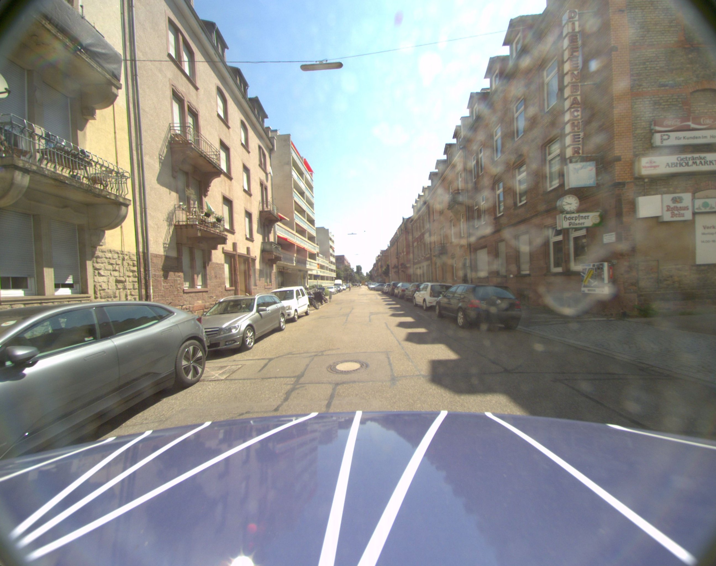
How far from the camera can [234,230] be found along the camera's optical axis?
16541mm

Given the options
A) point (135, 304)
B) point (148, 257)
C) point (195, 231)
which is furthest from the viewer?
point (195, 231)

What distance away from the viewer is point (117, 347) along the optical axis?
123 inches

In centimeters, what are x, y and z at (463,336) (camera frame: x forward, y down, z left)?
(750, 150, -309)

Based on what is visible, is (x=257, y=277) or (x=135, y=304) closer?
(x=135, y=304)

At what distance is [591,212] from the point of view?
28.6ft

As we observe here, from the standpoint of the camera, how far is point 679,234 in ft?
25.5

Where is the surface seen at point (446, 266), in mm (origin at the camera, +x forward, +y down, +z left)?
(25972, -1960, -8984)

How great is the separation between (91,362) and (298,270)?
3481 centimetres

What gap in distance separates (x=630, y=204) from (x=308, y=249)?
29.2 meters

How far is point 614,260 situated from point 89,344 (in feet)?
40.8

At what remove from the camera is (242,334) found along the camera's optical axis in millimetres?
6312

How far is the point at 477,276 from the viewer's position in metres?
18.6

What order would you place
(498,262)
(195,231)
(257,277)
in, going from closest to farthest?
(195,231) → (498,262) → (257,277)

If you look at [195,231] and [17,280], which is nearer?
[17,280]

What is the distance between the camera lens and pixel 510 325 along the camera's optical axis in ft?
23.4

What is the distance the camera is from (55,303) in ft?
21.3

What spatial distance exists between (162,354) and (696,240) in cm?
1408

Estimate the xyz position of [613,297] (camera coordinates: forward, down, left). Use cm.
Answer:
(806, 37, -815)

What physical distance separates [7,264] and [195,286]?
6466mm

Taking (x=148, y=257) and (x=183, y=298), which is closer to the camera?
(x=148, y=257)

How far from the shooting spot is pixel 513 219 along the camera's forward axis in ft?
44.2

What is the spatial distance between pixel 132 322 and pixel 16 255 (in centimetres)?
548
